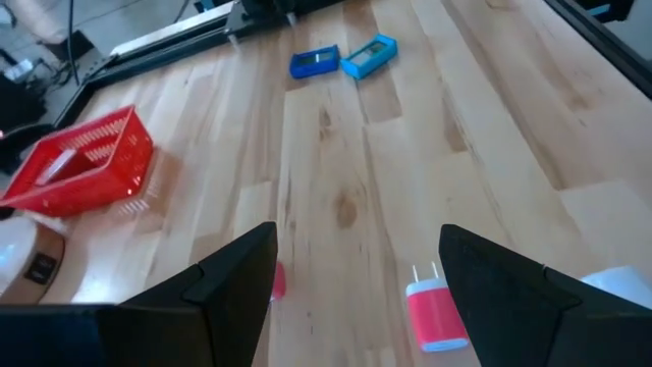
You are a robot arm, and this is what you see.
Query: Between the white adapter at x=619, y=285 and pixel x=488, y=158, which is further from where the shot was taken?
Result: pixel x=488, y=158
Query: Between pixel x=360, y=249 and pixel x=61, y=315, which is further from where the shot was taken?
Result: pixel x=360, y=249
Query: Between pixel x=349, y=179 and pixel x=258, y=160, which is further from where the shot was taken?
Result: pixel x=258, y=160
Query: Between pixel x=228, y=160 and pixel x=274, y=250, which is further from where the shot was taken?
Result: pixel x=228, y=160
Query: How far from pixel x=258, y=160 is the white adapter at x=619, y=285 in cm?
Result: 30.8 centimetres
Query: How much distance lies between pixel x=274, y=250 and pixel x=61, y=315, point to point in cm?
Result: 7.0 centimetres
